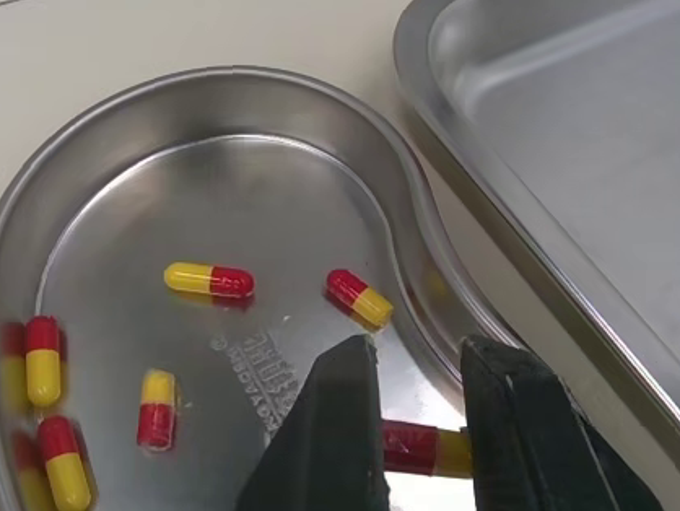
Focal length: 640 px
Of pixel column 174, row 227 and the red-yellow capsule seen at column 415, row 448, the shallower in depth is the red-yellow capsule seen at column 415, row 448.
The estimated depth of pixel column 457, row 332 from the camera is 155 mm.
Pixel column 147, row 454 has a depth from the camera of 146 mm.
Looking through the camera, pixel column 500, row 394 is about 77 mm away.
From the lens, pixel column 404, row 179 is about 168 mm away.
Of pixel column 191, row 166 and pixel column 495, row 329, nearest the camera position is pixel column 495, row 329.
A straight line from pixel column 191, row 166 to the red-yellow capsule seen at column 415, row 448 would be 119 mm long.
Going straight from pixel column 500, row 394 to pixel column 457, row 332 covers 79 mm.
